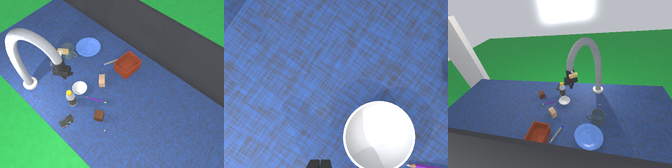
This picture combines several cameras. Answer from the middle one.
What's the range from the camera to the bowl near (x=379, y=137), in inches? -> Close to 11.2 in.
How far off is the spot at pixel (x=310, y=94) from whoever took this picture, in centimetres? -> Maybe 28.7 cm.
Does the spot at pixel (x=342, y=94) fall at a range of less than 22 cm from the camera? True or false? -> false
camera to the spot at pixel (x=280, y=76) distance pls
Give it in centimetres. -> Around 28.6 cm.
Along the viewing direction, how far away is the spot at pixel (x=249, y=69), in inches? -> It's 11.2 in away.
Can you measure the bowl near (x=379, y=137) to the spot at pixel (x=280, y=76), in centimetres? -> Looks like 16.9 cm.
